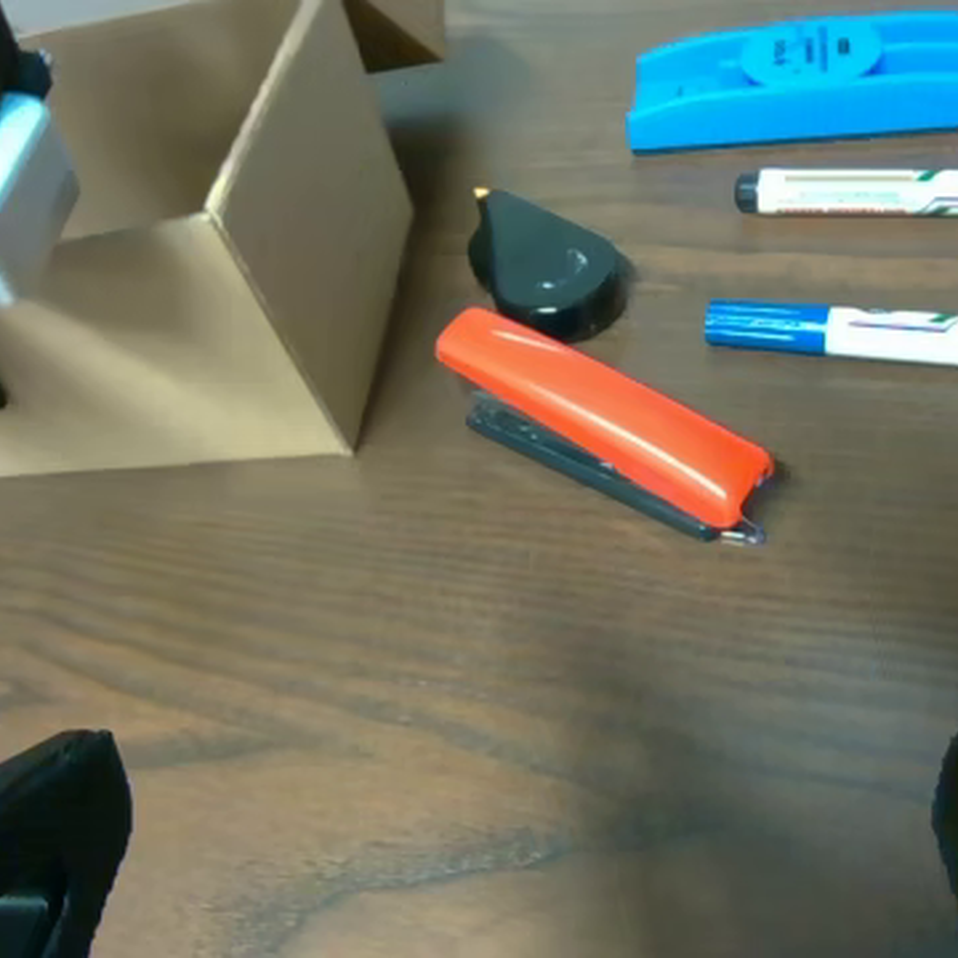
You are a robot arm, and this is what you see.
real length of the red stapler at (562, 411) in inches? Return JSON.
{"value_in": 3.9}
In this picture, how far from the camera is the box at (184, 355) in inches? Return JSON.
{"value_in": 10.0}
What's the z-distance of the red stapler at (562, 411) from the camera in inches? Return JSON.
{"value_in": 9.4}
